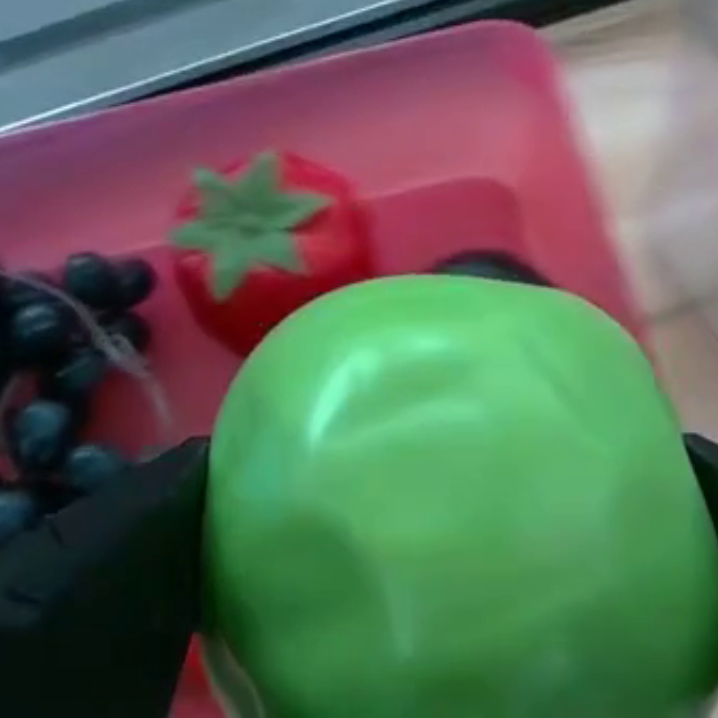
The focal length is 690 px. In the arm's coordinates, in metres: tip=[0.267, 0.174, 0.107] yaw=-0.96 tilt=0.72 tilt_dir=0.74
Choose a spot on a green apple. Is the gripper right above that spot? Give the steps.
Green apple: pixel (457, 495)
Going straight down, the gripper lands at: (451, 461)
Offset right in the picture ≈ 0.002 m
Offset up in the picture ≈ -0.010 m
Picture right, in the arm's axes = (cos(yaw), sin(yaw)) = (cos(-0.96), sin(-0.96)) = (0.574, -0.819)
Picture up, in the arm's axes = (-sin(yaw), cos(yaw)) = (0.819, 0.574)
Move = offset right · picture right + offset up · picture up = 0.002 · (0.574, -0.819) + (-0.010) · (0.819, 0.574) = (-0.007, -0.007) m
Target = tip + move = (0.267, 0.174) + (-0.007, -0.007) = (0.260, 0.167) m
Distance to move = √((-0.007)² + (-0.007)²) = 0.010 m
Lined up (within 0.02 m)? 0.010 < 0.02, so yes
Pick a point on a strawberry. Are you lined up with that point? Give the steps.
Strawberry: pixel (258, 239)
Going straight down, the gripper lands at: (451, 461)
Offset right in the picture ≈ -0.055 m
Offset up in the picture ≈ 0.077 m
Picture right, in the arm's axes = (cos(yaw), sin(yaw)) = (cos(-0.96), sin(-0.96)) = (0.574, -0.819)
Picture up, in the arm's axes = (-sin(yaw), cos(yaw)) = (0.819, 0.574)
Move = offset right · picture right + offset up · picture up = -0.055 · (0.574, -0.819) + 0.077 · (0.819, 0.574) = (0.031, 0.089) m
Target = tip + move = (0.267, 0.174) + (0.031, 0.089) = (0.298, 0.263) m
Distance to move = √(0.031² + 0.089²) = 0.094 m
Lined up (within 0.02 m)? 0.094 ≥ 0.02, so no
